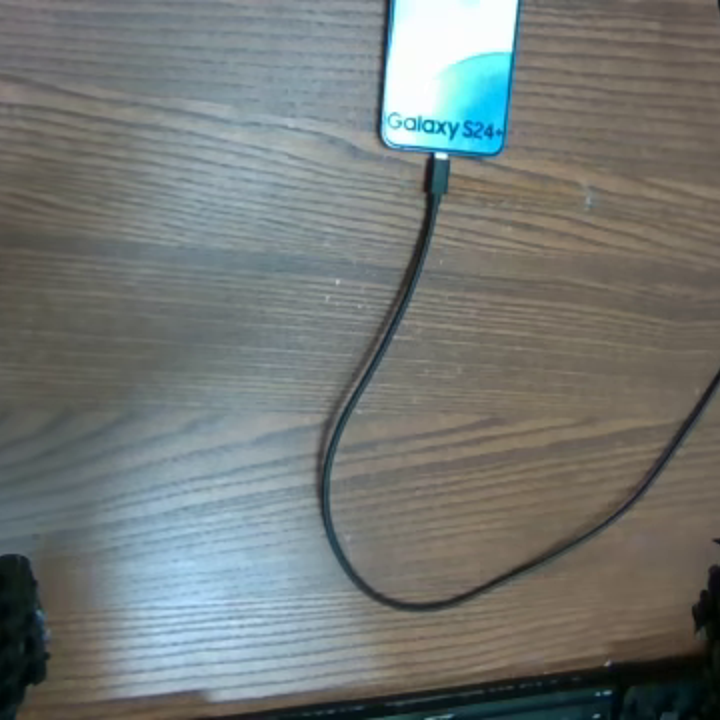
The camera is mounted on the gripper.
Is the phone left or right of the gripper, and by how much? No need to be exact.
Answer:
2 inches right.
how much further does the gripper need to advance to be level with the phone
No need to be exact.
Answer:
13 inches.
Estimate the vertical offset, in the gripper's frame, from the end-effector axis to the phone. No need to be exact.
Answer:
3 inches up.
